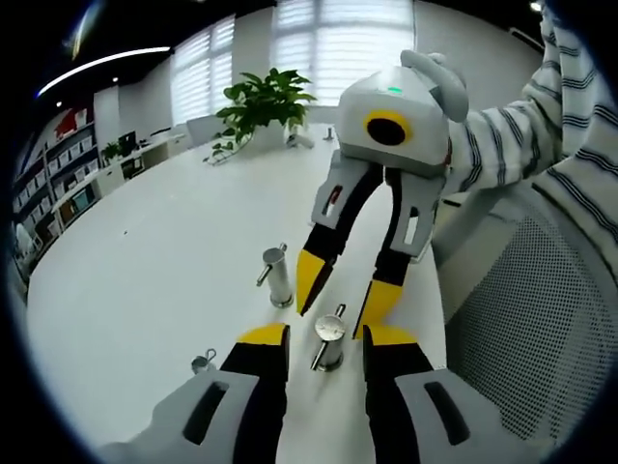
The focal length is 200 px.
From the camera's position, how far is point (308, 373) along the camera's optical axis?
0.147m

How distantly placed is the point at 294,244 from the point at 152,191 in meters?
0.553

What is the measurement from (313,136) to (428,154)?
1.081 m

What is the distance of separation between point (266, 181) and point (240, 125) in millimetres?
393

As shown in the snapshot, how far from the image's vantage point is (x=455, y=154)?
15.4 centimetres

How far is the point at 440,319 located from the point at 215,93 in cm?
359.4

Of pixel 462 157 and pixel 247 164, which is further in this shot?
pixel 247 164

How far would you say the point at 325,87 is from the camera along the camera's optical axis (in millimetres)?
1923

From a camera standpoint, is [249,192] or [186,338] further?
[249,192]

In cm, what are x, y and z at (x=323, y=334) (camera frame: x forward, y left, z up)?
(11.6, 0.0, -6.0)

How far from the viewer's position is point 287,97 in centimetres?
64.7

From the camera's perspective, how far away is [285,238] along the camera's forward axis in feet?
0.981

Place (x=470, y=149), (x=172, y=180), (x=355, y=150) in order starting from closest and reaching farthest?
(x=355, y=150)
(x=470, y=149)
(x=172, y=180)

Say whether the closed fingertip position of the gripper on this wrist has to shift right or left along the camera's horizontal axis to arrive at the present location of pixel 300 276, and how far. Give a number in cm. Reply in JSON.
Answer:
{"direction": "left", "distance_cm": 2.0}

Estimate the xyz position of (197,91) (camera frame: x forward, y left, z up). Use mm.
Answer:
(2293, 2111, 2434)

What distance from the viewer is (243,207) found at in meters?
0.372

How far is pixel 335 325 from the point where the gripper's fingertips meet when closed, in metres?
0.008

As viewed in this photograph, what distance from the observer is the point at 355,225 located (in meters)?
0.331

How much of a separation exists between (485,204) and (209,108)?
3639mm

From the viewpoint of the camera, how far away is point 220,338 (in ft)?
0.541

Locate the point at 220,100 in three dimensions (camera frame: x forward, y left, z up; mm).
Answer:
(2325, 1568, 2085)

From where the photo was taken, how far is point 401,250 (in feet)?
0.424

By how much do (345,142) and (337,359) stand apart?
0.164 m

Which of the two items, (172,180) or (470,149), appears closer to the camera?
(470,149)

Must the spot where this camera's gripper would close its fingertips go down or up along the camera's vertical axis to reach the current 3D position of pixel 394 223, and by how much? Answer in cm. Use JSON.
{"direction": "up", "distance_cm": 6.8}

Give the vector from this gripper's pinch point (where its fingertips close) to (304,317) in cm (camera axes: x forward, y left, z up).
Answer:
(8.0, 2.2, -2.3)

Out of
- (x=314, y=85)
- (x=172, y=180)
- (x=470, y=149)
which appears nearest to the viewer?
(x=470, y=149)
